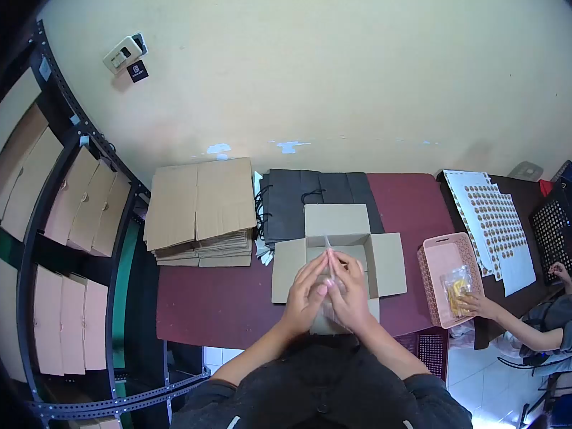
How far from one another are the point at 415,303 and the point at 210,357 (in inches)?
52.54

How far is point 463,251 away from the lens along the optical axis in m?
0.639

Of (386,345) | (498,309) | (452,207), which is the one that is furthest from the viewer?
(452,207)

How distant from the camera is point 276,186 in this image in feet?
2.716

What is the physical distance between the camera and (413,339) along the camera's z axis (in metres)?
1.078

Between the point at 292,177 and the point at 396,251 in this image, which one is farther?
the point at 292,177

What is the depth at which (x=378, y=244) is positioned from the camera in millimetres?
608

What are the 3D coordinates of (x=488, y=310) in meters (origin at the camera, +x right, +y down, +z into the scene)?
(0.621, 0.304, 0.406)

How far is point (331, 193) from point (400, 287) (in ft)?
1.393

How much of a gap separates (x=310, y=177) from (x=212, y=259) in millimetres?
488

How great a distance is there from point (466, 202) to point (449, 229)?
0.189m

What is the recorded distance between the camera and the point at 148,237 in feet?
2.149

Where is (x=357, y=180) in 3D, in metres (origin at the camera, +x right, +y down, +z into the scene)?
(0.291, -0.138, 0.851)

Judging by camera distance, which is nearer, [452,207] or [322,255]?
[322,255]

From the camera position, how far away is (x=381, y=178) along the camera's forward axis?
871 millimetres

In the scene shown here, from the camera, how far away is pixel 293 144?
2.415 feet

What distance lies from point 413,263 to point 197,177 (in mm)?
831

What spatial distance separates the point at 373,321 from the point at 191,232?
0.563m

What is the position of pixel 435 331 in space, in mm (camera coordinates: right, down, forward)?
(927, 750, 1001)

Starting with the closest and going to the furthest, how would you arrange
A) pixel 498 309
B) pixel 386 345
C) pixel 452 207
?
pixel 386 345 < pixel 498 309 < pixel 452 207

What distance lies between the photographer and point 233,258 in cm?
72.4

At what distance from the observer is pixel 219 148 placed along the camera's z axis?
746 millimetres
